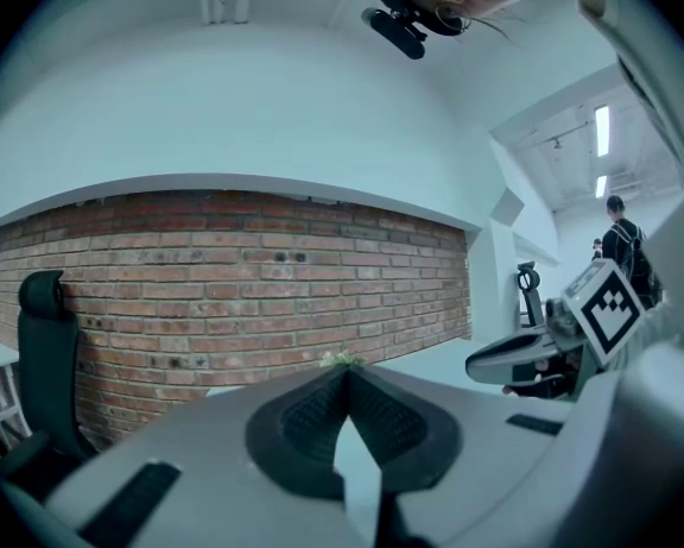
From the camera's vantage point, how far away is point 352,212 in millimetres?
734

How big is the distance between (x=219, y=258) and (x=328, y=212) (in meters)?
0.433

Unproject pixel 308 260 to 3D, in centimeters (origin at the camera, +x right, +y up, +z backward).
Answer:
(-12.3, 4.8, -64.5)

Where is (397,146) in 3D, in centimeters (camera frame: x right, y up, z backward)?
(24.6, 58.3, -69.8)

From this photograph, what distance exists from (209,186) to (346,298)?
0.623 meters

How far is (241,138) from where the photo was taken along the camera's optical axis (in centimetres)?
45.8

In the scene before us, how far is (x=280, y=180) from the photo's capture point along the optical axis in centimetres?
51.2

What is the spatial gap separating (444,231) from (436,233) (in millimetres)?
87

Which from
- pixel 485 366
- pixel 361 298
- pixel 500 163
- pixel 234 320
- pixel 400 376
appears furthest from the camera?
pixel 500 163

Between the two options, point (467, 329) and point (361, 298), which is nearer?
point (361, 298)

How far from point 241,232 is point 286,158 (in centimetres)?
28.6

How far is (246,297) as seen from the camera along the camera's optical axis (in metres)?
0.555

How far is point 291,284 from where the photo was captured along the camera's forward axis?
61.4 centimetres

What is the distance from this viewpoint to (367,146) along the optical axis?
24.89 inches

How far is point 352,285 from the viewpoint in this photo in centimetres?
70.0

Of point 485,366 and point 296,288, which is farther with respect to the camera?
point 296,288

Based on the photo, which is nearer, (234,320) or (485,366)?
(485,366)

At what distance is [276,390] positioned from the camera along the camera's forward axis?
7.3cm

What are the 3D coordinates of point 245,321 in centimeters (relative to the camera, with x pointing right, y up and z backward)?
(-32.0, -15.6, -54.4)

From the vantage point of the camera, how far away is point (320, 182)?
0.545 meters

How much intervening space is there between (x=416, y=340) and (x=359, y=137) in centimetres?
94.2

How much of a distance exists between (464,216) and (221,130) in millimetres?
1162

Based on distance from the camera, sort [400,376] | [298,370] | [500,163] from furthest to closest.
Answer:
[500,163] > [298,370] > [400,376]
